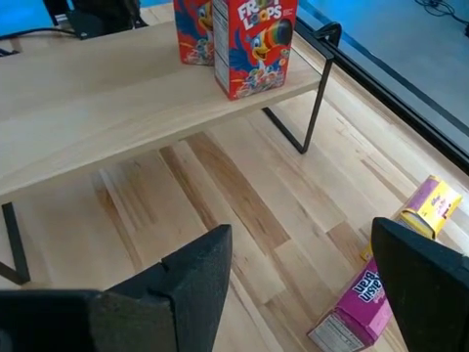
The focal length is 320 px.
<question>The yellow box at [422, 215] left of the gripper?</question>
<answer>No</answer>
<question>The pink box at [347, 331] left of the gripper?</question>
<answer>No</answer>
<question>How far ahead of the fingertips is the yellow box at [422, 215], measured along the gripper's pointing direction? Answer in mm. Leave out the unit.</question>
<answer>188</answer>
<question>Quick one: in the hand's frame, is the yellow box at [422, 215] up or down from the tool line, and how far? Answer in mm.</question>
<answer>93 down</answer>
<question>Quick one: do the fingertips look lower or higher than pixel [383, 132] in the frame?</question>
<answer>Lower</answer>
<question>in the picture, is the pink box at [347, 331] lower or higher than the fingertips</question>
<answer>Lower</answer>
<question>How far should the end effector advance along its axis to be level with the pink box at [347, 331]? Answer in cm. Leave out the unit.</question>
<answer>11.3</answer>
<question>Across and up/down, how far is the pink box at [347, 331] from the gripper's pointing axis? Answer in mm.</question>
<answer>53 right, 166 down</answer>
